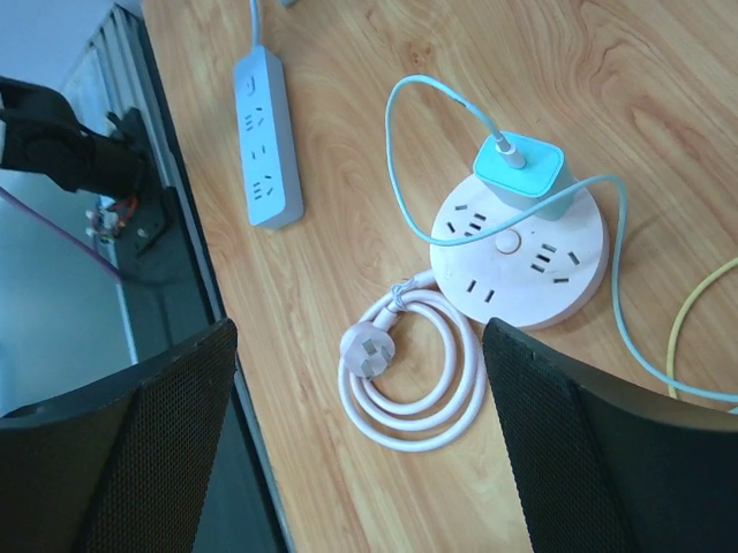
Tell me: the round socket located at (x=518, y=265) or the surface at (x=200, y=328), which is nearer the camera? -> The round socket located at (x=518, y=265).
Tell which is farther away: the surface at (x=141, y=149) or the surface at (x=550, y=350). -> The surface at (x=141, y=149).
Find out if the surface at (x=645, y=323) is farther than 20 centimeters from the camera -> Yes.
